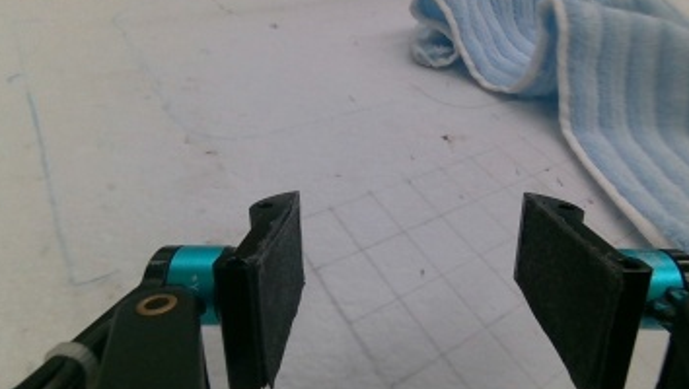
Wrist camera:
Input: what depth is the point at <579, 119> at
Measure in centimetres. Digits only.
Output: 23.6
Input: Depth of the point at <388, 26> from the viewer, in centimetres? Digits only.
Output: 31.8
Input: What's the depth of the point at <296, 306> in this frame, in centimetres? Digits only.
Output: 9.6
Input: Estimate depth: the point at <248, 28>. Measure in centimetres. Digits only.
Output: 29.2
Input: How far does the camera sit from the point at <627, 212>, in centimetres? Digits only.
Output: 18.5
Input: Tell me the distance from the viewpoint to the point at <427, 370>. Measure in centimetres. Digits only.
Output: 12.7
